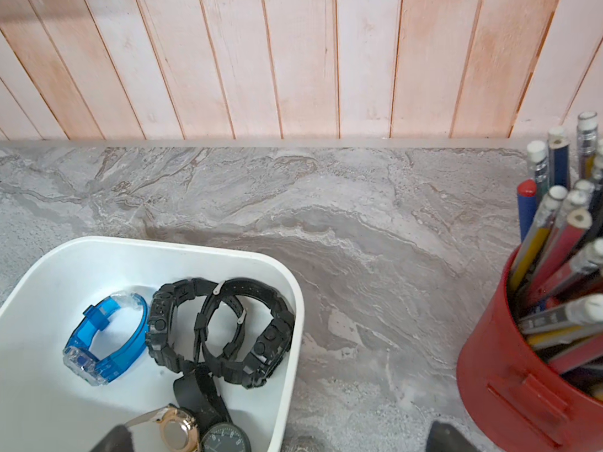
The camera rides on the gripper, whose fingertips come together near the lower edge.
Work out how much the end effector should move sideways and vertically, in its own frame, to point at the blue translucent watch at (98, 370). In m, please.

left 0.151 meters, down 0.134 meters

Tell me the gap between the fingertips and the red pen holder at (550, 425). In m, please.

0.166 meters

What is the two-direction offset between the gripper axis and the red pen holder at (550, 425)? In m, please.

right 0.133 meters, down 0.075 meters

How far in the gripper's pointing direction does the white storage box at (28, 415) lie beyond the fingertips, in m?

0.137 meters

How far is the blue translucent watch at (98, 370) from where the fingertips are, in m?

0.256 meters

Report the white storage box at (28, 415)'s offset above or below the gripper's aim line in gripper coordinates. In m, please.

down 0.160 meters

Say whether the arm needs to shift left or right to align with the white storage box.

left

